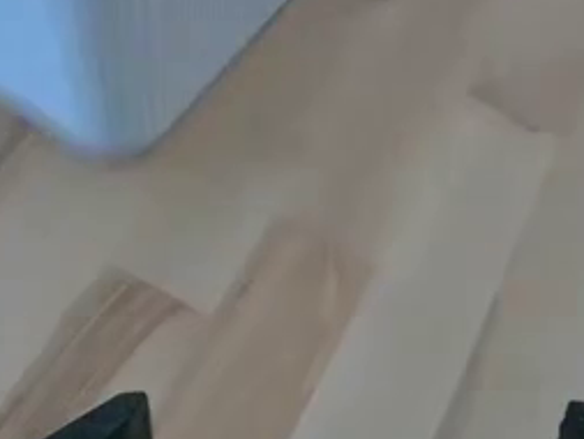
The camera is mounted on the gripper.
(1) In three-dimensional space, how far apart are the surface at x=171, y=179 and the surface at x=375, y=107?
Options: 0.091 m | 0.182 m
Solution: 0.091 m
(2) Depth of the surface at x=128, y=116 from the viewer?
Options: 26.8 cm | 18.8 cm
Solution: 26.8 cm
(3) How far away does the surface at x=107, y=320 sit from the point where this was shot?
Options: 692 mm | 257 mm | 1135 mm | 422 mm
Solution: 257 mm
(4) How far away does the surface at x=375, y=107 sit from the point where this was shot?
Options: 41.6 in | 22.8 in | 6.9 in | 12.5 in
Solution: 12.5 in
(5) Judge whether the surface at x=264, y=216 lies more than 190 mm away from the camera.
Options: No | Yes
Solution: Yes
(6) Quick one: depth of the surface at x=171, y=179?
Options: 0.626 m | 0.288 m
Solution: 0.288 m
